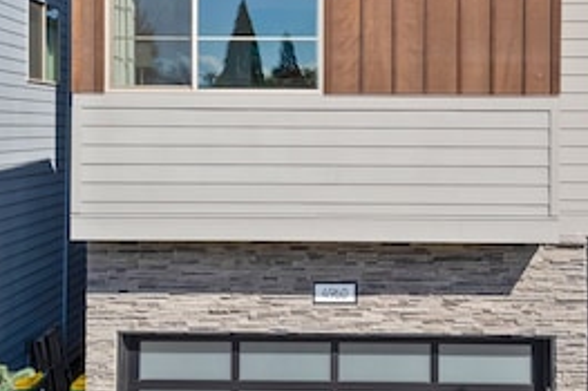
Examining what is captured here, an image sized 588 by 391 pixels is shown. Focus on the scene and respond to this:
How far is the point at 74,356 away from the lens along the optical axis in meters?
13.2

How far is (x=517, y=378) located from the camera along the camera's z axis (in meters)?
7.66

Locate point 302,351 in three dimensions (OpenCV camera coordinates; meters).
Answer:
(0.11, 1.38, 7.91)

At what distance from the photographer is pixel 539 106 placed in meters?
6.91

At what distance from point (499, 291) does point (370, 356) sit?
1.30 m

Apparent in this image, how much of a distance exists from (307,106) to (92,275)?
95.4 inches

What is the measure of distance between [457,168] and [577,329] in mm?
1827

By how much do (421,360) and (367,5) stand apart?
3.19m

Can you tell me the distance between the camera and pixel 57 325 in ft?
41.3

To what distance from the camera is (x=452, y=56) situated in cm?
702

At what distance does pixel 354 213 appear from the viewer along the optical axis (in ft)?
23.6

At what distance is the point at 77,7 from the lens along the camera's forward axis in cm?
733

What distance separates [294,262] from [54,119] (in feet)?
20.1

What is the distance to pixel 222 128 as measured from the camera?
23.8 feet

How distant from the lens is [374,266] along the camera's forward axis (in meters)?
7.58

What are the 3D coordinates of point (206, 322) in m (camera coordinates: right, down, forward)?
(-0.73, 1.09, 7.82)

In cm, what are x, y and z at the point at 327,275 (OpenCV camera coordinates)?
(31, 69, 764)

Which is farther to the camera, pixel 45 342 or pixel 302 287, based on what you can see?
pixel 45 342

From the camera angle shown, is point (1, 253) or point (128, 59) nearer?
point (128, 59)

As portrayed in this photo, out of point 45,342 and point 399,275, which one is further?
point 45,342

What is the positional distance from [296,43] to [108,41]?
1562 mm
